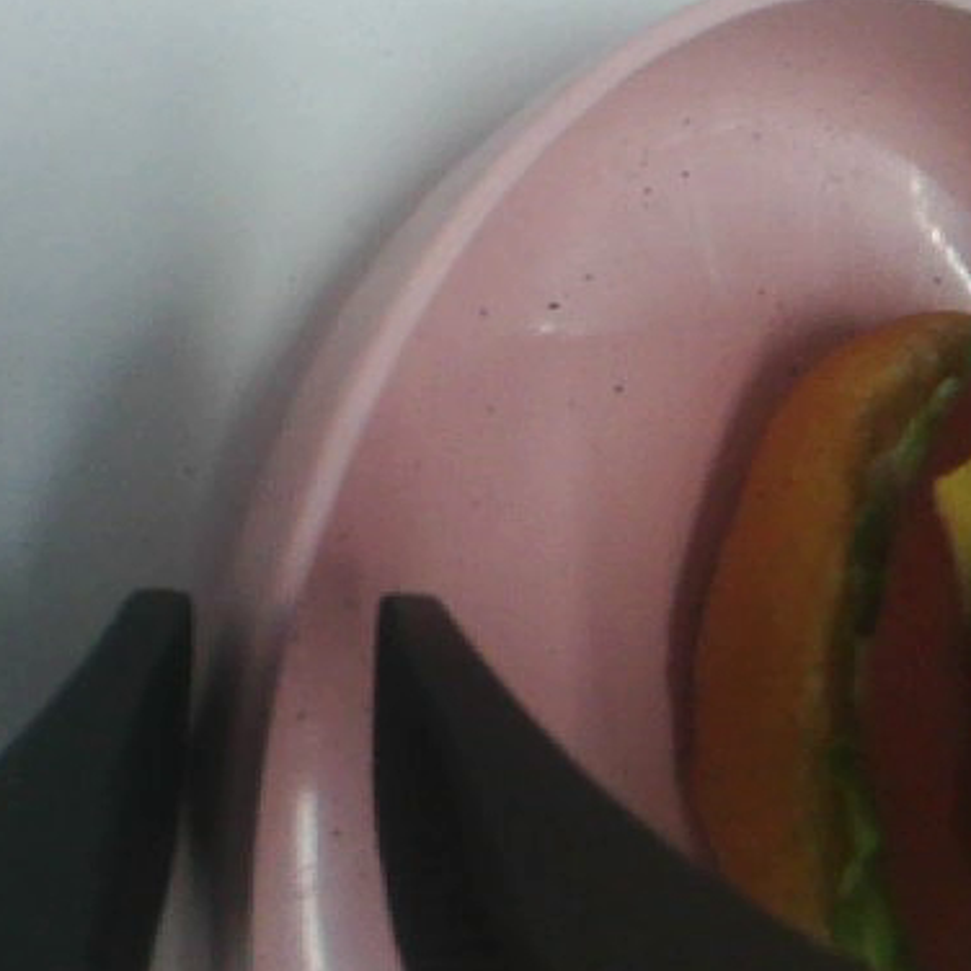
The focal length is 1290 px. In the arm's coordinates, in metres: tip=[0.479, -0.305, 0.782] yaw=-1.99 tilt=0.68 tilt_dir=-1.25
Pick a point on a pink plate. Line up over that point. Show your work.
Pink plate: pixel (822, 153)
Spot straight below the gripper: (189, 654)
Offset right in the picture ≈ 0.086 m
Offset up in the picture ≈ 0.062 m
Picture right, in the arm's axes = (cos(yaw), sin(yaw)) = (cos(-1.99), sin(-1.99)) = (-0.407, -0.913)
Picture up, in the arm's axes = (-sin(yaw), cos(yaw)) = (0.913, -0.407)
Move = offset right × picture right + offset up × picture up = 0.086 × (-0.407, -0.913) + 0.062 × (0.913, -0.407) = (0.022, -0.104) m
Goal = tip + move = (0.479, -0.305) + (0.022, -0.104) = (0.501, -0.409) m
Length of the move = √(0.022² + (-0.104)²) = 0.106 m
Lined up before the move (within 0.02 m)? 0.106 ≥ 0.02, so no
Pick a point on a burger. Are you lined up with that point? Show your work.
Burger: pixel (907, 693)
Spot straight below the gripper: (189, 654)
Offset right in the picture ≈ 0.067 m
Offset up in the picture ≈ -0.004 m
Picture right, in the arm's axes = (cos(yaw), sin(yaw)) = (cos(-1.99), sin(-1.99)) = (-0.407, -0.913)
Picture up, in the arm's axes = (-sin(yaw), cos(yaw)) = (0.913, -0.407)
Move = offset right × picture right + offset up × picture up = 0.067 × (-0.407, -0.913) + (-0.004) × (0.913, -0.407) = (-0.031, -0.060) m
Goal = tip + move = (0.479, -0.305) + (-0.031, -0.060) = (0.448, -0.365) m
Length of the move = √((-0.031)² + (-0.060)²) = 0.068 m
Lined up (within 0.02 m)? 0.068 ≥ 0.02, so no
